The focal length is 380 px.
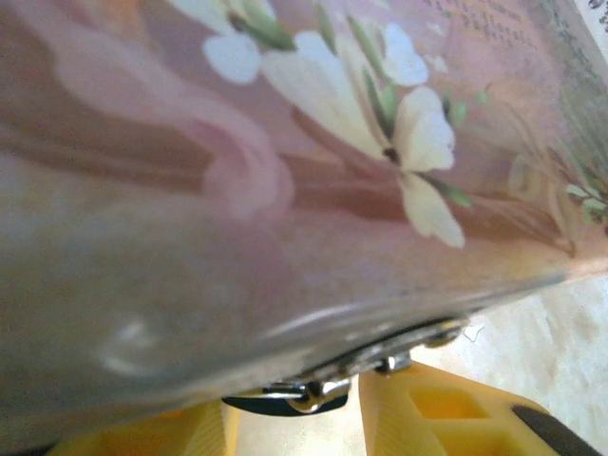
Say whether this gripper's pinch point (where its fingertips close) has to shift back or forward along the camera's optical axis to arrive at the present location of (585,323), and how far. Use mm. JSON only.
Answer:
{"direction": "forward", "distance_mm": 141}

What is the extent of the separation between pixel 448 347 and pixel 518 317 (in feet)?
0.209

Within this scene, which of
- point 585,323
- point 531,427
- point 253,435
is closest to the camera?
point 531,427

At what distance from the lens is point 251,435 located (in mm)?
103

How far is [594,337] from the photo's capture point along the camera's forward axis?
23.3cm

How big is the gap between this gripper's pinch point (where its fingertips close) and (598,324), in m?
0.249

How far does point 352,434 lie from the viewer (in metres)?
0.120

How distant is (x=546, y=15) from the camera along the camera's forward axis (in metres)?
0.093

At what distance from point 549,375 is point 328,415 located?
143 mm

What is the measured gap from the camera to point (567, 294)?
0.235m

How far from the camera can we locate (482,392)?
0.228 ft

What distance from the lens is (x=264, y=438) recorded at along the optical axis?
0.342 ft

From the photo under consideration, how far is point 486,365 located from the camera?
0.551 feet

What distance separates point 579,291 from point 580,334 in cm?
3.4

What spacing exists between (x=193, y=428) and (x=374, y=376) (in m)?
0.037

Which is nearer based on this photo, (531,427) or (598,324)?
(531,427)

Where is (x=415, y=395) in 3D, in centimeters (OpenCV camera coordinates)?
(2.2, 3.1, 7.1)

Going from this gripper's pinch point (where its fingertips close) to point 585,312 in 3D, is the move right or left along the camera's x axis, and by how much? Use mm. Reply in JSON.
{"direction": "right", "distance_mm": 186}

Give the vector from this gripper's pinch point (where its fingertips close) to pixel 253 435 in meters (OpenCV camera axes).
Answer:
(-0.013, 0.022, 0.009)

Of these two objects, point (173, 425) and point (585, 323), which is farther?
point (585, 323)

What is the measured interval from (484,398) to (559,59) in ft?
0.254

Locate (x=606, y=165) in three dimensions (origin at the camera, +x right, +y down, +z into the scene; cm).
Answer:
(6.4, -1.4, 7.7)

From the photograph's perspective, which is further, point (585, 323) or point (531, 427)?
point (585, 323)

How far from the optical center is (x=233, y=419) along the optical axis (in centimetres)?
8.0

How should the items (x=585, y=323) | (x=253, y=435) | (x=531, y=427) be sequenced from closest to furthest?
(x=531, y=427), (x=253, y=435), (x=585, y=323)

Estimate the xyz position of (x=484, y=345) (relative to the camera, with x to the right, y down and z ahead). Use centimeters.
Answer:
(8.6, 5.3, 17.2)

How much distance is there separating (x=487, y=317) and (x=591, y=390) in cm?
9.2
